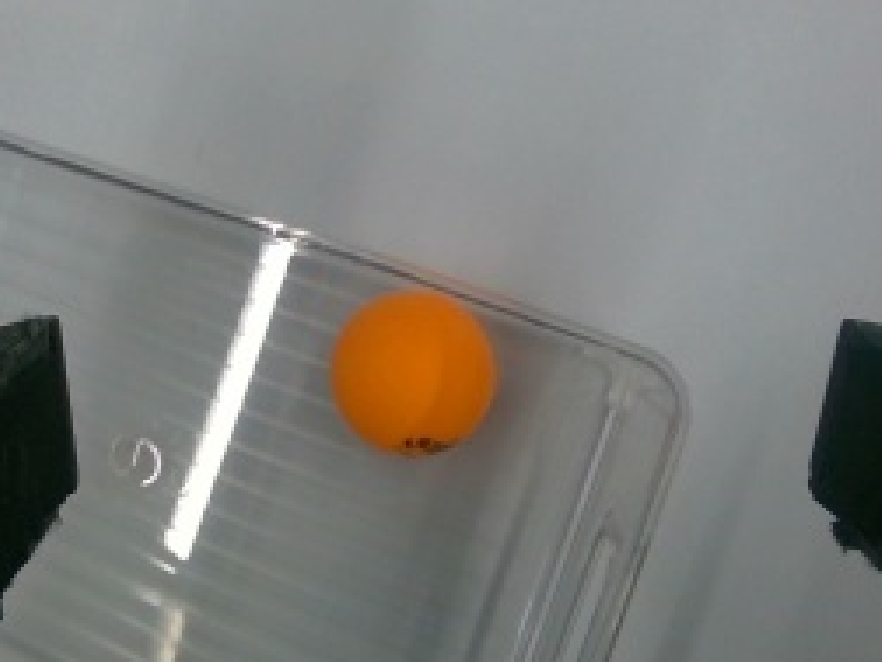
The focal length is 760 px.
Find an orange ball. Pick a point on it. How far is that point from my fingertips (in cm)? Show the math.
Where the fingertips would meet: pixel (439, 345), depth ≈ 11.4 cm
Orange ball: pixel (414, 355), depth ≈ 17.5 cm
Ahead = object depth − fingertip depth = 17.5 − 11.4 = 6.1 cm
Right of the fingertips ≈ 0.0 cm
Down from the fingertips ≈ 0.6 cm
Distance = √(ahead² + right² + down²) = √(6.1² + 0.0² + 0.6²) = 6.1 cm
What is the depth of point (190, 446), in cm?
23.1
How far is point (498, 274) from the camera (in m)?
0.212
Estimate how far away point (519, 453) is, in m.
0.209
